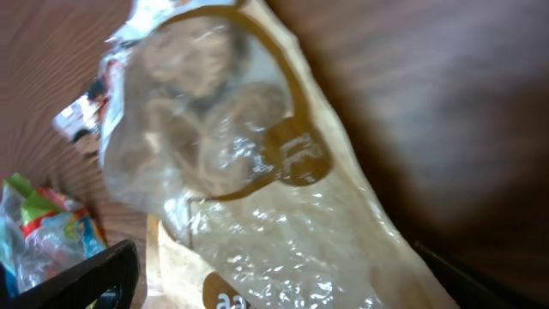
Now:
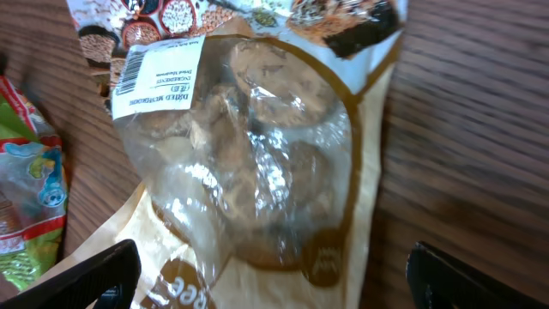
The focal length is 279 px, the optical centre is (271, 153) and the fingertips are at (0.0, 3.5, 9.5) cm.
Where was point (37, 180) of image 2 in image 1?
[76, 242]
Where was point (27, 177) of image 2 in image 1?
[66, 241]
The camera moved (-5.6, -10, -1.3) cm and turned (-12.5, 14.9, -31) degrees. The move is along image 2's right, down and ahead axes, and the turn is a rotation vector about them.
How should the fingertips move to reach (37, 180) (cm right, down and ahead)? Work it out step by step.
Match in image 1: (76, 242)
Lens distortion: small
Without the rotation = (76, 242) rotated by (12.5, -14.9, 31) degrees = (-63, 31)
Disparity in y = 31 − 180 = -149 px
Pixels from centre = 31 − 153 = -122 px
Depth = (focal length × move down − pixels from centre × move ahead) / disparity = (279 × (-10) − (-122) × (-1.3)) / (-149) = (-2790 − 158.6) / (-149) = -2948.6 / (-149) = 19.8 cm
Right of the camera ≈ -16.9 cm
Down from the camera ≈ 2.0 cm
From the fingertips = (right, down, depth) − fingertips = (-16.9, 2.0, 19.8) − (0.0, 3.5, 9.5) = (-16.9, -1.5, 10.3) cm
Between the fingers? no
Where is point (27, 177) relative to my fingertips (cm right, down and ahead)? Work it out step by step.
Match in image 1: (66, 241)
Lens distortion: small
Without the rotation = (66, 241) rotated by (12.5, -14.9, 31) degrees = (-78, 22)
Disparity in y = 22 − 177 = -155 px
Pixels from centre = 22 − 153 = -131 px
Depth = (focal length × move down − pixels from centre × move ahead) / disparity = (279 × (-10) − (-131) × (-1.3)) / (-155) = (-2790 − 170.3) / (-155) = -2960.3 / (-155) = 19.1 cm
Right of the camera ≈ -17.0 cm
Down from the camera ≈ 1.7 cm
From the fingertips = (right, down, depth) − fingertips = (-17.0, 1.7, 19.1) − (0.0, 3.5, 9.5) = (-17.0, -1.8, 9.6) cm
Between the fingers? no
